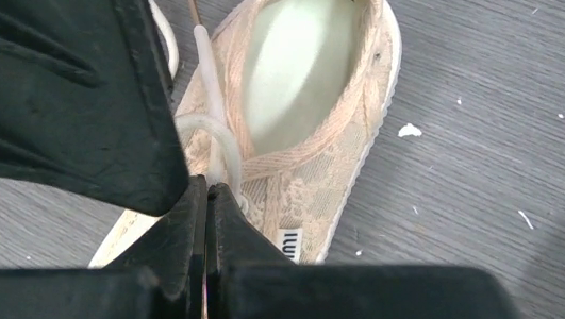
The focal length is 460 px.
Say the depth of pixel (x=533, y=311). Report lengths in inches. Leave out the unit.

9.0

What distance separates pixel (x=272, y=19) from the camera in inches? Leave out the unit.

6.8

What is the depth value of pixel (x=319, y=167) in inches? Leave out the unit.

6.3

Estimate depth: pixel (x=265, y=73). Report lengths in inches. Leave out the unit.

7.0

